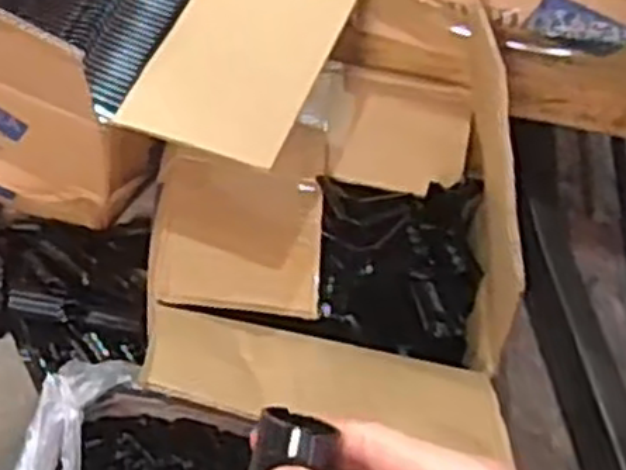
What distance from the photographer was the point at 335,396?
73.5 cm

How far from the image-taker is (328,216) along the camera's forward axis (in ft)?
2.895

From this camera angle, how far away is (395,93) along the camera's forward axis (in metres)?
0.978

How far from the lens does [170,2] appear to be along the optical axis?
0.871 m

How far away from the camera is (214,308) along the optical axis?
79.9cm

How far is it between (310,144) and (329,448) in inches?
22.40

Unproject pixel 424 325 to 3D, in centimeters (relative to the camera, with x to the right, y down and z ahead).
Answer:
(8.5, 7.5, 85.8)

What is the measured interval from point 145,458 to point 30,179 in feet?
0.930

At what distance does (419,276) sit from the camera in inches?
35.22

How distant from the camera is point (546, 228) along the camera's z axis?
3.311 feet

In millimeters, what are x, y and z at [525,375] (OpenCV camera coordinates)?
(188, 131, 991)

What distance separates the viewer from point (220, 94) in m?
0.775

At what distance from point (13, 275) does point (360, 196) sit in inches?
13.88

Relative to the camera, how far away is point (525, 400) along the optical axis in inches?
38.82

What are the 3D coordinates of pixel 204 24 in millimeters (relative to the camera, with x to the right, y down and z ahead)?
(-95, -185, 817)
